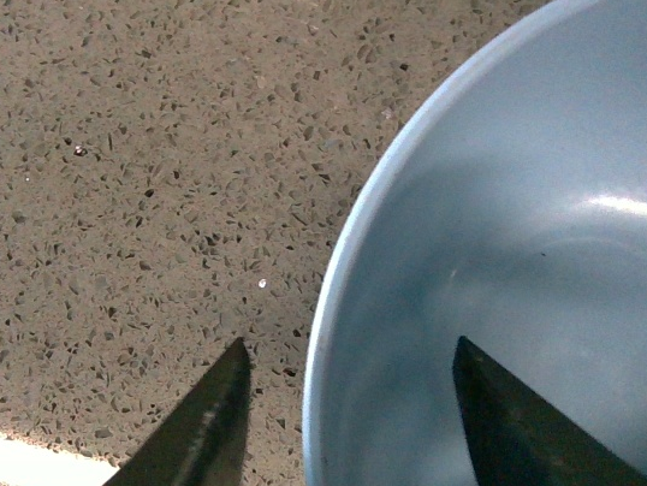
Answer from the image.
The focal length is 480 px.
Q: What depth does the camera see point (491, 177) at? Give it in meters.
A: 0.101 m
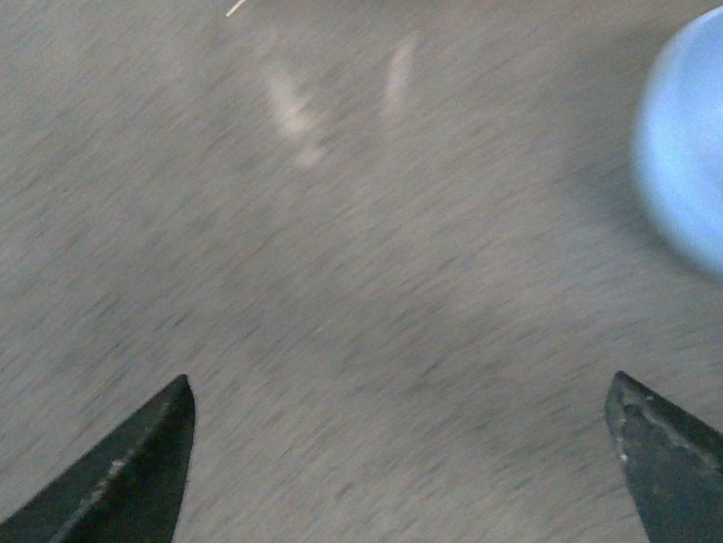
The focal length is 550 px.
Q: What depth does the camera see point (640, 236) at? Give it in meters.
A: 0.243 m
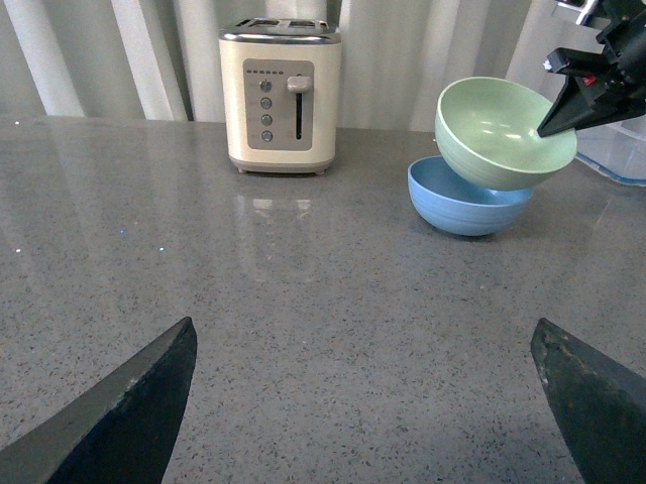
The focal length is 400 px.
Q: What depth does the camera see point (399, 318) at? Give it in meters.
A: 0.333 m
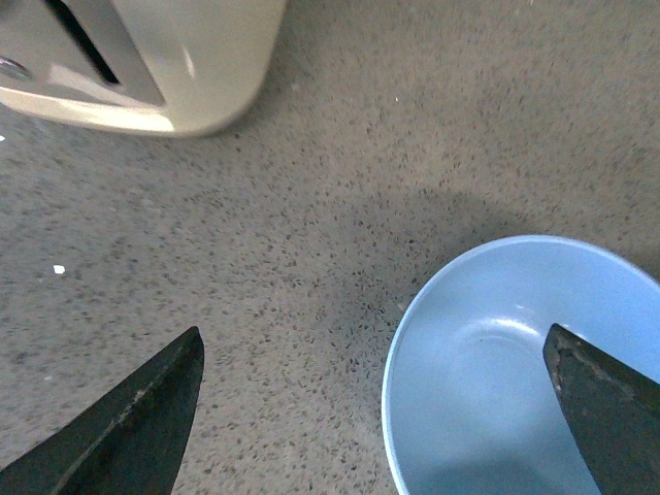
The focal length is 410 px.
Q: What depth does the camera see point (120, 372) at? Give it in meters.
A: 0.198 m
